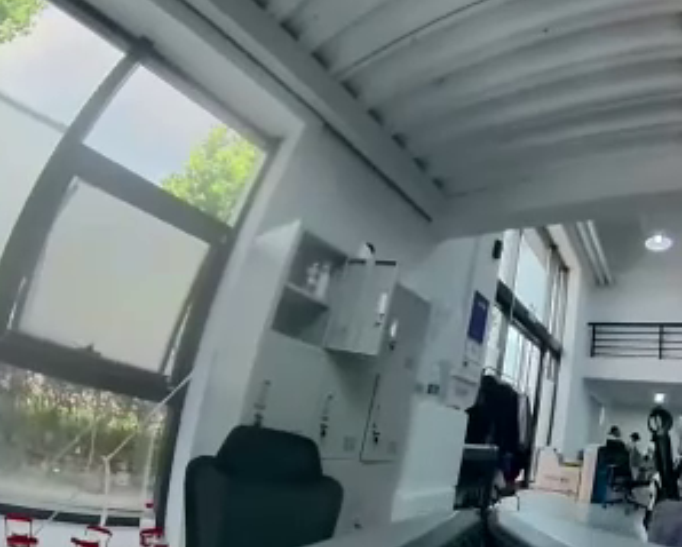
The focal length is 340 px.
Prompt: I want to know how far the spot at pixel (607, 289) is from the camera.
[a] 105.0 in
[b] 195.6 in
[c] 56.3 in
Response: b

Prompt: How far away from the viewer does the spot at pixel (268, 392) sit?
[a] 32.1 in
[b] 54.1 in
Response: b

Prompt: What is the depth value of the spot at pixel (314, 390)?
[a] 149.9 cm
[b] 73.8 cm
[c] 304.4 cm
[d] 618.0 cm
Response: a

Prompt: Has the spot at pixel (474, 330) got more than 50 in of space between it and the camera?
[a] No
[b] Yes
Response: b

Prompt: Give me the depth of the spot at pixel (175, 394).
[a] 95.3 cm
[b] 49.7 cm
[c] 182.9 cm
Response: c

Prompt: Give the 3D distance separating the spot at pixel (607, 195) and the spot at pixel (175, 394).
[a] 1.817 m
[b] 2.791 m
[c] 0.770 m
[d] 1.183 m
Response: b

